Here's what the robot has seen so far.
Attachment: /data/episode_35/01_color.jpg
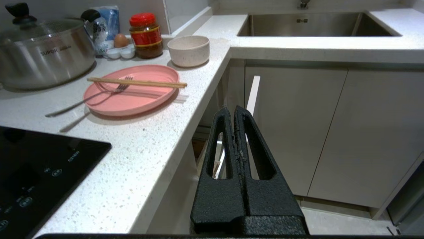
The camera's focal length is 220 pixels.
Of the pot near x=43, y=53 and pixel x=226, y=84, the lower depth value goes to the pot near x=43, y=53.
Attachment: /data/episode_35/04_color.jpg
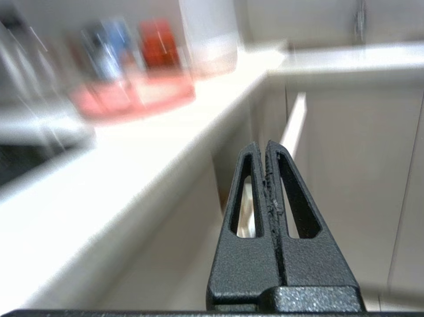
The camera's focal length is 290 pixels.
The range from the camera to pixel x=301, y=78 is 711 millimetres.
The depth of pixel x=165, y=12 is 714 millimetres.
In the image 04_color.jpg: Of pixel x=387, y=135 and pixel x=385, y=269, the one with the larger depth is pixel x=385, y=269.
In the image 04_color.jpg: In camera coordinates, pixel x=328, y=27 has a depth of 1138 millimetres.
